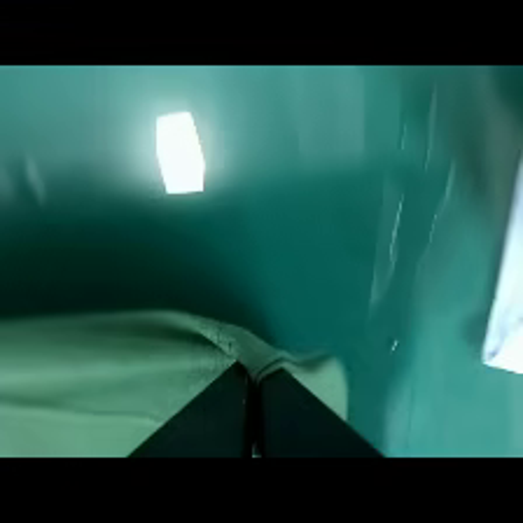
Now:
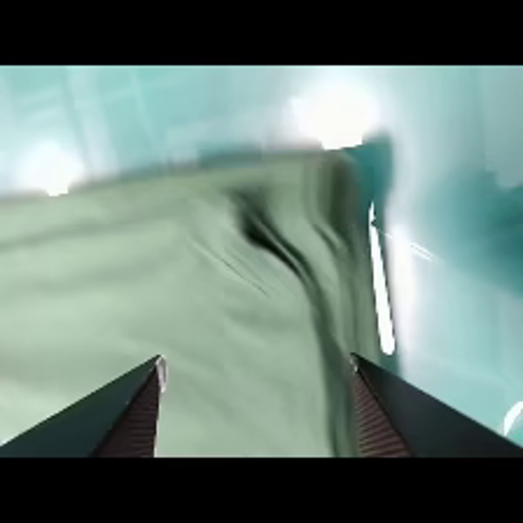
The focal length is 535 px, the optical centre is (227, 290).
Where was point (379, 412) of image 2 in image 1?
on the gripper
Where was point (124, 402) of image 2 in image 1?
on the gripper
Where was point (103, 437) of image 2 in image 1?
on the gripper
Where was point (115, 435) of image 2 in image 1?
on the gripper
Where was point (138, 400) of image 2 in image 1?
on the gripper
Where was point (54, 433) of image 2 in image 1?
on the gripper
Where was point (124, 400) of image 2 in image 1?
on the gripper
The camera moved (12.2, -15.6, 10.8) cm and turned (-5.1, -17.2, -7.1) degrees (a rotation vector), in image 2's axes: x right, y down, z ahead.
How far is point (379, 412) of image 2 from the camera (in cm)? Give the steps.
In image 1: it moves with the camera, so can't triangulate
Depth by eye ≈ 13.6 cm
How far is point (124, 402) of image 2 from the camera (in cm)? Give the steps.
In image 1: it moves with the camera, so can't triangulate
Depth by eye ≈ 13.4 cm
